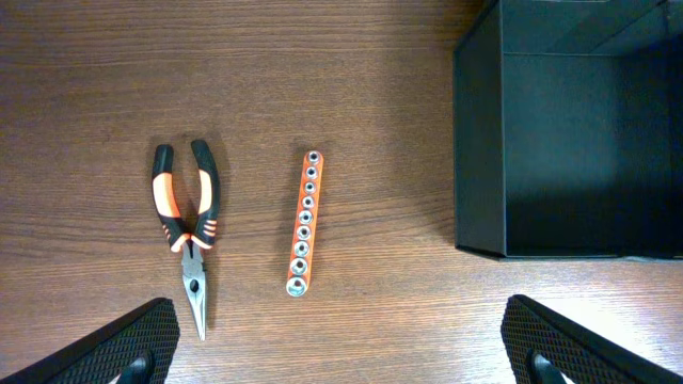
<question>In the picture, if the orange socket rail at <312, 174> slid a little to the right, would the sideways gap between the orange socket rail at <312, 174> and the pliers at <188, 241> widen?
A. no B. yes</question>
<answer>B</answer>
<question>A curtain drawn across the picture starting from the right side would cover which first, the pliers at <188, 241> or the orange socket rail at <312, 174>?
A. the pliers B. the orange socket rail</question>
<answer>B</answer>
